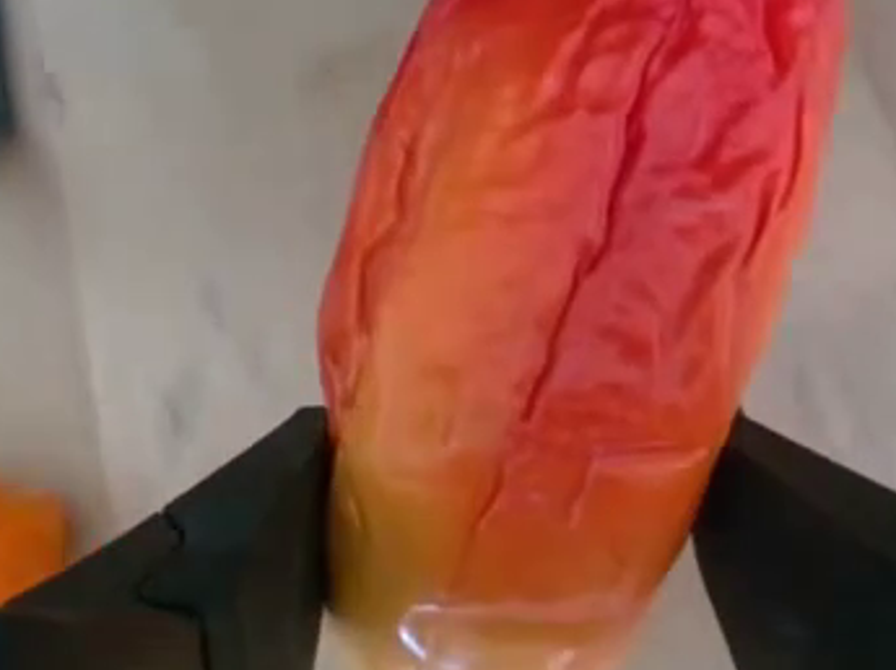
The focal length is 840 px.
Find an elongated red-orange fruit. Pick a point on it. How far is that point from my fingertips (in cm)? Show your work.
Where the fingertips would meet: at (502, 438), depth ≈ 10.9 cm
Elongated red-orange fruit: at (562, 250), depth ≈ 7.8 cm
Ahead = object depth − fingertip depth = 7.8 − 10.9 = -3.1 cm
Right of the fingertips ≈ 0.3 cm
Down from the fingertips ≈ -2.3 cm
Straight-line distance = √(ahead² + right² + down²) = √((-3.1)² + 0.3² + (-2.3)²) = 3.9 cm
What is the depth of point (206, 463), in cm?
13.0
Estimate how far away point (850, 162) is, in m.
0.133
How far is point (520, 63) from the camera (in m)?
0.079
